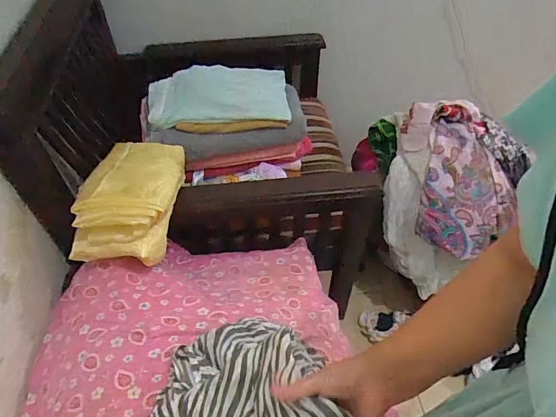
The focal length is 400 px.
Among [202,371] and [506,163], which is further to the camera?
[506,163]

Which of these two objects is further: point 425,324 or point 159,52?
point 159,52

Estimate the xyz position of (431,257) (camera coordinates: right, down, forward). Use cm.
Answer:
(37.8, 12.1, 99.3)

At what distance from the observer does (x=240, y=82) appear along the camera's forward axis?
879 millimetres

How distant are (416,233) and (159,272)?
594mm

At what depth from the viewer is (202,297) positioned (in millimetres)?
699

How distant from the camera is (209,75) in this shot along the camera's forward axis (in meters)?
0.874

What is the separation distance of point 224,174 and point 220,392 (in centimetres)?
53.6

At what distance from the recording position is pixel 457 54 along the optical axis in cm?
125.3

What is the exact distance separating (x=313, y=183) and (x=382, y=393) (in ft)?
1.436

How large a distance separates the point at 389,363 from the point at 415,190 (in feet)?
2.133

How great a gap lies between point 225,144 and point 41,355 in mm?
515

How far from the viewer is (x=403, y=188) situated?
3.279 ft

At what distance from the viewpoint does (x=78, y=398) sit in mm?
556

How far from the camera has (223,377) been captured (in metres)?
0.508

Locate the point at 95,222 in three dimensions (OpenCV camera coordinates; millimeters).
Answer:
(-297, 23, 656)

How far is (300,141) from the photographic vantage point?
895 mm

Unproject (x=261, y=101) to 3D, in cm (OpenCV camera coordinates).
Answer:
(-3.5, -22.9, 86.6)

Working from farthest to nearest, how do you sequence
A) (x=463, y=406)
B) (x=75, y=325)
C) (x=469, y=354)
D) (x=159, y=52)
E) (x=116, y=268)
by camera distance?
(x=159, y=52), (x=116, y=268), (x=75, y=325), (x=463, y=406), (x=469, y=354)

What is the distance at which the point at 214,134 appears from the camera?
85.3cm

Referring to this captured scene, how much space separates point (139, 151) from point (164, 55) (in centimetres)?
46.0

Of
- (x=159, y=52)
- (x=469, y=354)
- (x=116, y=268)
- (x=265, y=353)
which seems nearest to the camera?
(x=469, y=354)

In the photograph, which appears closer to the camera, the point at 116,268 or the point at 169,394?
the point at 169,394
